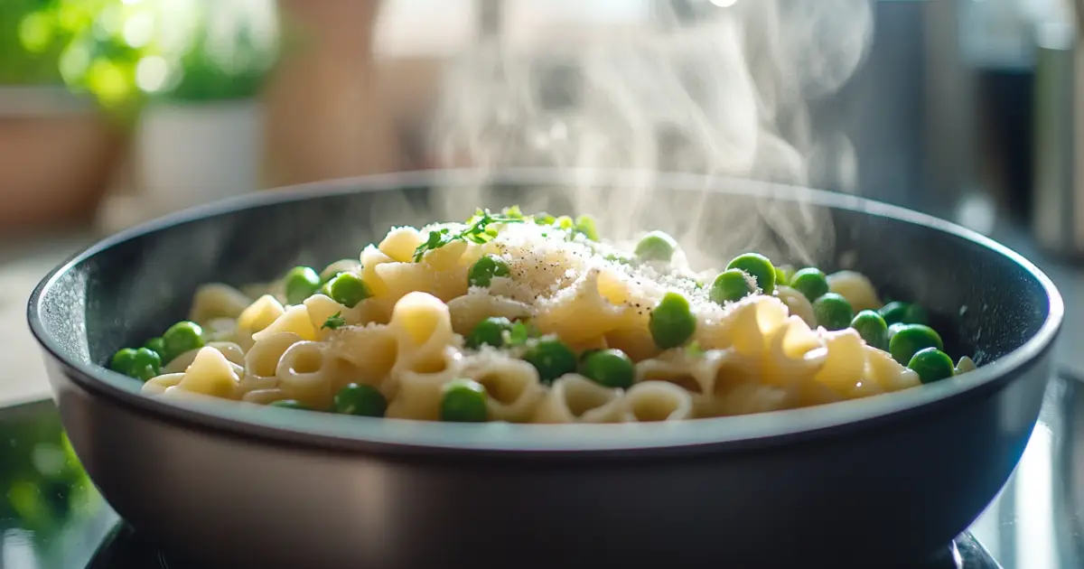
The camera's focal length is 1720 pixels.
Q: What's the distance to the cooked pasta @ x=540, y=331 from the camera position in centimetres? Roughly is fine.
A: approx. 47 centimeters
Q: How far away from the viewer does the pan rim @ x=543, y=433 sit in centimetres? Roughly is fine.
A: approx. 37 centimeters
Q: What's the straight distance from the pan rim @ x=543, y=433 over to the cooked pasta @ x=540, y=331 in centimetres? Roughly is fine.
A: approx. 10 centimeters
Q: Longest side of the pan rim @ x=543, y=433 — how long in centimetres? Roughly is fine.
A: approx. 22 centimeters
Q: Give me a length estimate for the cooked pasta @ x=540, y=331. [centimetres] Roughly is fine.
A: approx. 24 centimeters
